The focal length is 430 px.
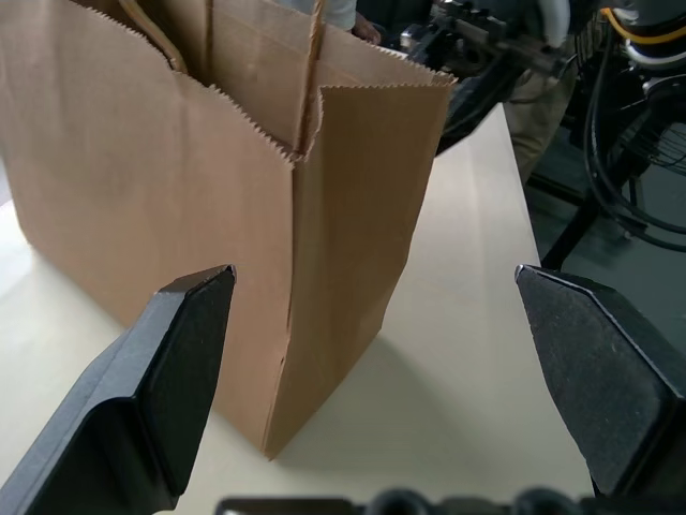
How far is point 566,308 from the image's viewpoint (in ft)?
0.275

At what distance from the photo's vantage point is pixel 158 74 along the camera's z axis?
0.132 meters

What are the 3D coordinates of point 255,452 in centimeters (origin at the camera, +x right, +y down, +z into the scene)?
(-4.0, 9.0, 19.6)

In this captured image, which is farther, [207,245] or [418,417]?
[418,417]

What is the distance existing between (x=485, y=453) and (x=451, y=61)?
20.4 centimetres

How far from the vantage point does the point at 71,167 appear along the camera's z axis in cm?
18.3

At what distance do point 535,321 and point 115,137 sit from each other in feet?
0.507

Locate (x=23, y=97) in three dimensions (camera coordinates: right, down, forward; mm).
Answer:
(-139, -71, 182)

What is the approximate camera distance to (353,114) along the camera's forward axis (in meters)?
0.121

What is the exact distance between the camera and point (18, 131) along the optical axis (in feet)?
0.644

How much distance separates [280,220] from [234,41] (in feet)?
0.337

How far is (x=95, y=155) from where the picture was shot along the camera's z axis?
16.8 centimetres

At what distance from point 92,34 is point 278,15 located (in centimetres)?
6.7

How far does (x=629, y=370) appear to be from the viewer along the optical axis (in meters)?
0.066

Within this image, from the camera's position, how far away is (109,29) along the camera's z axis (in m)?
0.138

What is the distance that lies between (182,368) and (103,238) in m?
0.151

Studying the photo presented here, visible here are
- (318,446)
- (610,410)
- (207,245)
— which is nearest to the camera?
(610,410)

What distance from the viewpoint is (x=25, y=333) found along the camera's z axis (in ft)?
0.705

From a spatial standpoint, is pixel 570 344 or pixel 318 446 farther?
pixel 318 446

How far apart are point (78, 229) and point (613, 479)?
0.226 metres

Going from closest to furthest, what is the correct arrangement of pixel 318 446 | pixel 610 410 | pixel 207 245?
1. pixel 610 410
2. pixel 207 245
3. pixel 318 446

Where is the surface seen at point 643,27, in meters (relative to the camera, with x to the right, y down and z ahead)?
(0.207, -0.160, 0.287)

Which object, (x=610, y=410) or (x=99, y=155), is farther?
(x=99, y=155)
